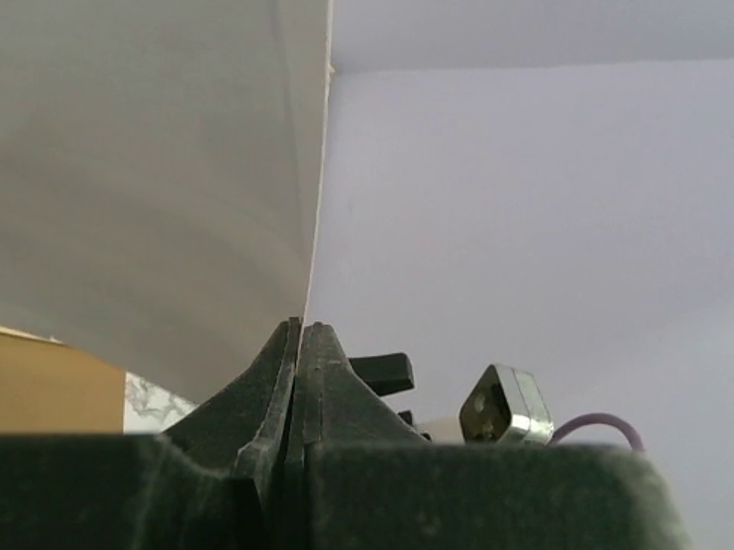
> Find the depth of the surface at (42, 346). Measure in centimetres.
49.5
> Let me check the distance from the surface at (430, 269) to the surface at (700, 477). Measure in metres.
0.439
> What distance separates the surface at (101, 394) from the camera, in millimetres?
569
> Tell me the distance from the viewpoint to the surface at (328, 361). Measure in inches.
4.4
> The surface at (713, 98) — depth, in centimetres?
86.5
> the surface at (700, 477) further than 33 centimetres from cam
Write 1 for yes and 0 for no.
1
